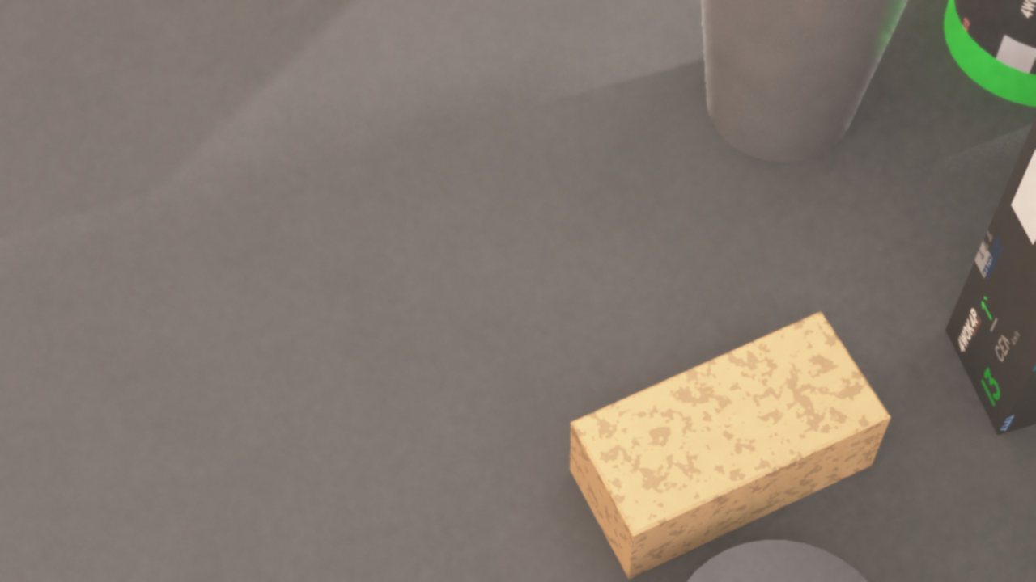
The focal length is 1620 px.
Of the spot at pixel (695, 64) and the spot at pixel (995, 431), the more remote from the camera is the spot at pixel (695, 64).
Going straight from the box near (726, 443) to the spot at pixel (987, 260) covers eight centimetres.
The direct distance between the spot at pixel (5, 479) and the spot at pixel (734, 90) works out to twenty-four centimetres.
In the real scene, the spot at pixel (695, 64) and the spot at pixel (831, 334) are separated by twelve centimetres, point to point.
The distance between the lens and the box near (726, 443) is forty-two centimetres.
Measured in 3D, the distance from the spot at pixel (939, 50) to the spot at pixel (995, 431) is fourteen centimetres.
